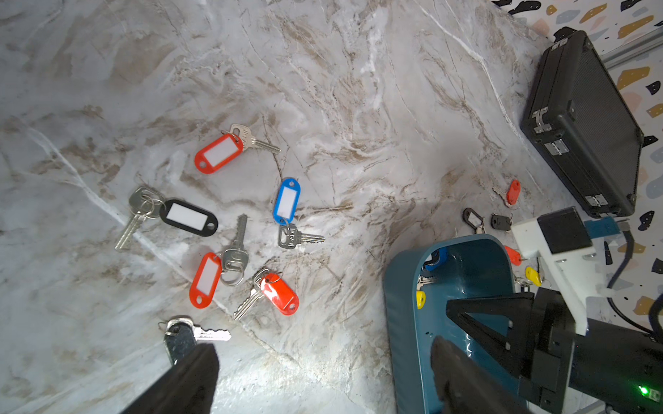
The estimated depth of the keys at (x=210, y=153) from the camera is 23 centimetres.
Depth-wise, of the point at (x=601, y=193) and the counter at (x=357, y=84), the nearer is the counter at (x=357, y=84).
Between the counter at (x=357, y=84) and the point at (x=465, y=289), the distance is 30 centimetres.
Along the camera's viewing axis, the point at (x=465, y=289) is 35 centimetres out.
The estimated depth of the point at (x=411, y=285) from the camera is 24 centimetres.
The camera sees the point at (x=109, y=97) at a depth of 20 centimetres.
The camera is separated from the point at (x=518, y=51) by 49 centimetres.
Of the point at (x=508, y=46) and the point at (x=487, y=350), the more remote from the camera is the point at (x=508, y=46).
